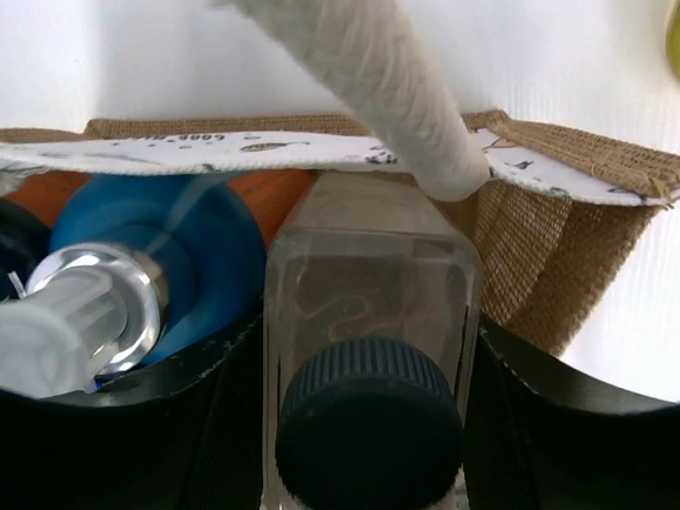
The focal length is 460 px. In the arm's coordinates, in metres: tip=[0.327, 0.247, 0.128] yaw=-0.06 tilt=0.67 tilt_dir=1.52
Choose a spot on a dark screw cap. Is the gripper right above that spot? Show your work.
Dark screw cap: at (369, 416)
Going straight down, the gripper lands at: (364, 294)
Gap right in the picture: about 0.003 m
Gap up in the picture: about 0.001 m
Picture right, in the arm's axes = (cos(yaw), sin(yaw)) = (cos(-0.06), sin(-0.06)) = (0.998, -0.060)
Picture up, in the arm's axes = (-sin(yaw), cos(yaw)) = (0.060, 0.998)
Move = gap right * picture right + gap up * picture up = 0.003 * (0.998, -0.060) + 0.001 * (0.060, 0.998) = (0.003, 0.001) m
New position = tip + move = (0.327, 0.247) + (0.003, 0.001) = (0.330, 0.248) m
Distance to move = sqrt(0.003^2 + 0.001^2) = 0.003 m
Lined up (within 0.02 m)? 0.003 < 0.02, so yes
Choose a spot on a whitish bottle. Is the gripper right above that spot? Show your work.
Whitish bottle: at (369, 299)
Going straight down, the gripper lands at: (364, 294)
Gap right in the picture: about 0.002 m
Gap up in the picture: about 0.016 m
Picture right, in the arm's axes = (cos(yaw), sin(yaw)) = (cos(-0.06), sin(-0.06)) = (0.998, -0.060)
Picture up, in the arm's axes = (-sin(yaw), cos(yaw)) = (0.060, 0.998)
Move = gap right * picture right + gap up * picture up = 0.002 * (0.998, -0.060) + 0.016 * (0.060, 0.998) = (0.003, 0.016) m
New position = tip + move = (0.327, 0.247) + (0.003, 0.016) = (0.330, 0.263) m
Distance to move = sqrt(0.003^2 + 0.016^2) = 0.016 m
Lined up (within 0.02 m)? 0.016 < 0.02, so yes
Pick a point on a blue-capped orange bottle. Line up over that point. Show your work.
Blue-capped orange bottle: at (177, 252)
Going straight down, the gripper lands at: (364, 294)
Gap right in the picture: about -0.043 m
Gap up in the picture: about 0.023 m
Picture right, in the arm's axes = (cos(yaw), sin(yaw)) = (cos(-0.06), sin(-0.06)) = (0.998, -0.060)
Picture up, in the arm's axes = (-sin(yaw), cos(yaw)) = (0.060, 0.998)
Move = gap right * picture right + gap up * picture up = -0.043 * (0.998, -0.060) + 0.023 * (0.060, 0.998) = (-0.042, 0.026) m
New position = tip + move = (0.327, 0.247) + (-0.042, 0.026) = (0.285, 0.273) m
Distance to move = sqrt((-0.042)^2 + 0.026^2) = 0.049 m
Lined up before the move (within 0.02 m)? 0.049 >= 0.02, so no
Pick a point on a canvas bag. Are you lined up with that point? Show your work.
Canvas bag: at (564, 263)
Going straight down, the gripper lands at: (364, 294)
Gap right in the picture: about 0.051 m
Gap up in the picture: about 0.019 m
Picture right, in the arm's axes = (cos(yaw), sin(yaw)) = (cos(-0.06), sin(-0.06)) = (0.998, -0.060)
Picture up, in the arm's axes = (-sin(yaw), cos(yaw)) = (0.060, 0.998)
Move = gap right * picture right + gap up * picture up = 0.051 * (0.998, -0.060) + 0.019 * (0.060, 0.998) = (0.052, 0.016) m
New position = tip + move = (0.327, 0.247) + (0.052, 0.016) = (0.379, 0.263) m
Distance to move = sqrt(0.052^2 + 0.016^2) = 0.054 m
Lined up (within 0.02 m)? 0.054 >= 0.02, so no
